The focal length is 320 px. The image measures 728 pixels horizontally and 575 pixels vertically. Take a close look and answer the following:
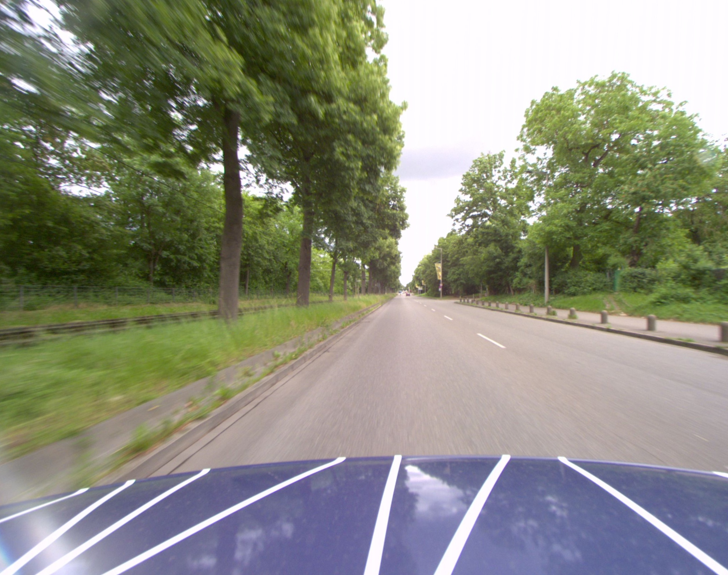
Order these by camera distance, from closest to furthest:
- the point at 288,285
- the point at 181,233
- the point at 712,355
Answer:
the point at 712,355
the point at 181,233
the point at 288,285

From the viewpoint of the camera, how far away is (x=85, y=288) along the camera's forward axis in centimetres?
2136

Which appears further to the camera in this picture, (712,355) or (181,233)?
(181,233)

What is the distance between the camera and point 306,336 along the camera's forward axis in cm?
993

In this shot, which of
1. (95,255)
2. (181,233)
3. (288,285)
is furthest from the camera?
(288,285)

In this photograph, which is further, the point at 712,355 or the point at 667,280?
the point at 667,280

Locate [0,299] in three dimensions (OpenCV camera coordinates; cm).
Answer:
(-1711, 61, 1734)

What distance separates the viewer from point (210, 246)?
1162 inches

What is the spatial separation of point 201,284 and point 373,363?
27059mm

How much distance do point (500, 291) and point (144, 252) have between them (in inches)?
1556

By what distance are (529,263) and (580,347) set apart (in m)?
24.7

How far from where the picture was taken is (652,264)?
21.8 metres

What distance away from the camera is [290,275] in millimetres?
54982

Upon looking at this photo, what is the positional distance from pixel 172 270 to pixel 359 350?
24.7 meters

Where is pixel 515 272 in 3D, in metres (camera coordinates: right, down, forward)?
(17.76, -1.67, 35.52)

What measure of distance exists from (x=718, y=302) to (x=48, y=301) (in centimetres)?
3204

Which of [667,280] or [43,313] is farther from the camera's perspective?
[43,313]

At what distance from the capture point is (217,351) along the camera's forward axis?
624 cm

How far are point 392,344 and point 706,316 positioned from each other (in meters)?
12.7

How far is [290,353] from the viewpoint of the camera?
801 centimetres

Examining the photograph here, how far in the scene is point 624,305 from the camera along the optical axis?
16.2m

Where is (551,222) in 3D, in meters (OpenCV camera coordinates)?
(13.98, -4.83, 22.39)

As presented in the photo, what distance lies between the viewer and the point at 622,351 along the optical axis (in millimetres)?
8034
